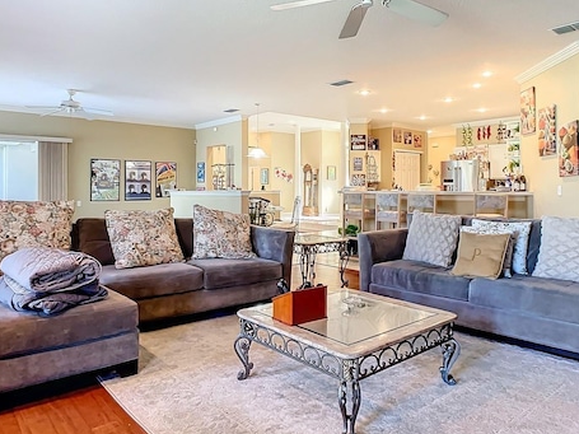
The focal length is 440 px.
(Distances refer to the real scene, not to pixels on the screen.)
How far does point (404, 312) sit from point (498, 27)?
114 inches

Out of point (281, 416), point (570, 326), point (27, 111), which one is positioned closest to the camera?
point (281, 416)

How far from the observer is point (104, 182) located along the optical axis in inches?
377

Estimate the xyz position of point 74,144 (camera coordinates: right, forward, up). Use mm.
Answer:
(-4316, 9130, 1482)

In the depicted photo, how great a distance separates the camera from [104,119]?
934cm

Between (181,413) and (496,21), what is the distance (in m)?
3.92

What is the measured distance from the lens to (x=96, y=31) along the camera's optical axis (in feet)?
13.8

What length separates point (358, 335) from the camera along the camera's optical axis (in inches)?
92.5

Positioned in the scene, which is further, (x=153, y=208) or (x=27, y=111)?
(x=153, y=208)

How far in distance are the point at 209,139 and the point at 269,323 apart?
818cm

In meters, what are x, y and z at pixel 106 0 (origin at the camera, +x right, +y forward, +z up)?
(-1.44, 3.49, 1.71)

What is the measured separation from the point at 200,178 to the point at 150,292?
7218 millimetres

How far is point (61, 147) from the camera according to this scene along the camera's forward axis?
29.1 feet

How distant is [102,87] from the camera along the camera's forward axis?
658cm

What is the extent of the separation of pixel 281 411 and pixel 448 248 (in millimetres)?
2281

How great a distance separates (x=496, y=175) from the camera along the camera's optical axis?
375 inches

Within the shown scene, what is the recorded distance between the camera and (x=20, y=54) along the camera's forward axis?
494 cm

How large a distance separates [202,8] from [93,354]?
107 inches

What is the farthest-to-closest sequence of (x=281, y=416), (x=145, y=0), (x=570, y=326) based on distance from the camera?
(x=145, y=0) > (x=570, y=326) > (x=281, y=416)

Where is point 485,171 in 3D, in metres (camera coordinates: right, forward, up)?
(4.21, 9.16, 0.99)

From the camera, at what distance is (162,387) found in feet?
8.95

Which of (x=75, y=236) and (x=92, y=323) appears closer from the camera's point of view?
(x=92, y=323)

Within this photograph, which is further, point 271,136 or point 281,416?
point 271,136
